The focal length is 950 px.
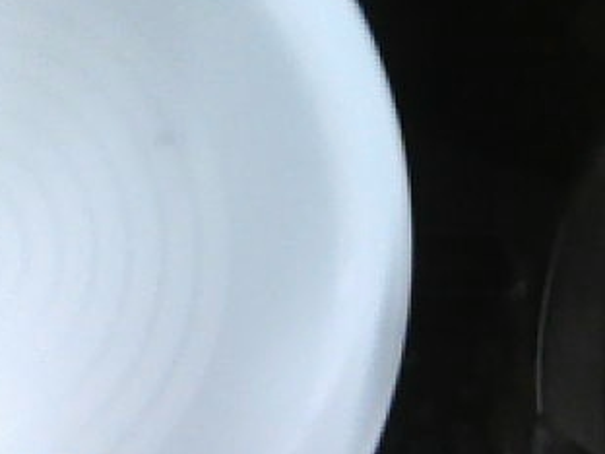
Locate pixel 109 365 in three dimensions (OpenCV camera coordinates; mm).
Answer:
(-37, 27, 184)

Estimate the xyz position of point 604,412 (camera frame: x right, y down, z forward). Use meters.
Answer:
(0.053, 0.033, 0.168)

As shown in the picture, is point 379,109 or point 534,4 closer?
point 379,109

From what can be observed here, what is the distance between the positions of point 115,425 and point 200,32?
0.076 metres

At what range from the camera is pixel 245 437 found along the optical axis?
0.177m

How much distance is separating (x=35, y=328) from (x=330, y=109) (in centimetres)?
7.2

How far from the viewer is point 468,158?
0.606 feet

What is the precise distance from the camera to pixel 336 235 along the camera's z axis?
17.3 centimetres

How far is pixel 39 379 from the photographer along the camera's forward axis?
18.6 centimetres

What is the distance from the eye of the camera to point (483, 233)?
183 mm

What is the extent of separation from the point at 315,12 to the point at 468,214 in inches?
1.90

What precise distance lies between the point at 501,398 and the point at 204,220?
0.215 ft

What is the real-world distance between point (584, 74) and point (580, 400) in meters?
0.061

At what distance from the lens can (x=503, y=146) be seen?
0.604 feet

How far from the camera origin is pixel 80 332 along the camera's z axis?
0.185m

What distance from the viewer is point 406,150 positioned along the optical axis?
0.612 feet

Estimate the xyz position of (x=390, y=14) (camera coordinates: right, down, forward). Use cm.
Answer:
(1.7, -4.1, 18.9)

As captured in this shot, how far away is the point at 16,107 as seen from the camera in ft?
0.621
